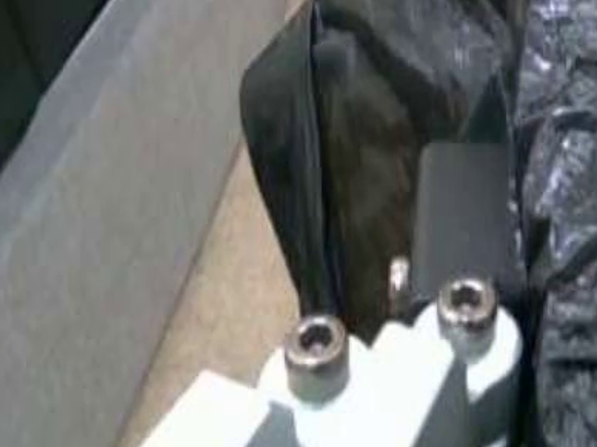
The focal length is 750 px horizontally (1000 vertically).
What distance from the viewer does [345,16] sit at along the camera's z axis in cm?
16.3

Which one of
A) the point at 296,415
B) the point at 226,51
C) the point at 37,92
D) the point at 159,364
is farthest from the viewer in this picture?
the point at 226,51

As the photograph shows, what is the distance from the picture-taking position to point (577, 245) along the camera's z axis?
0.089m

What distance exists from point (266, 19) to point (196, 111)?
205mm

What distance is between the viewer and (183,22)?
721 millimetres

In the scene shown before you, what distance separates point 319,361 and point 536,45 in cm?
4.6

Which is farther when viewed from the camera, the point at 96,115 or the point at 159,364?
the point at 159,364

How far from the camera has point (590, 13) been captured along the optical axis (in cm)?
10.3

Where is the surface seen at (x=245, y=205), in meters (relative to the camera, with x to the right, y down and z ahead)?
(-0.049, -0.015, 0.777)

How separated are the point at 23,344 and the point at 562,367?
48.9cm

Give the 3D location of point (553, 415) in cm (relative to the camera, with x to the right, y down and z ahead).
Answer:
(2.9, 1.7, 8.5)

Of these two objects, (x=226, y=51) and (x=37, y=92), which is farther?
(x=226, y=51)

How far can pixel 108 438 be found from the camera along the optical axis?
24.21 inches

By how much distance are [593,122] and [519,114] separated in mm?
11

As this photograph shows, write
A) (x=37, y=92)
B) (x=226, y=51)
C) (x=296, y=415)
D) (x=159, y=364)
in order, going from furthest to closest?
(x=226, y=51)
(x=159, y=364)
(x=37, y=92)
(x=296, y=415)

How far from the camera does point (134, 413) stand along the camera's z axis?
647 millimetres

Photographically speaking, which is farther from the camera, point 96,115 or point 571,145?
point 96,115

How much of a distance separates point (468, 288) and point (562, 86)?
0.027 meters

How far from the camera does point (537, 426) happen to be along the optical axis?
0.086 meters

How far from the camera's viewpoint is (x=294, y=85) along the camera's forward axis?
6.87 inches

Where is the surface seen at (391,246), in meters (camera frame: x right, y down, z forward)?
(0.020, 0.004, 0.164)

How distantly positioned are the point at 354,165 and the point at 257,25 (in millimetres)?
742

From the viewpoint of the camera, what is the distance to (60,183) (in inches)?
22.11
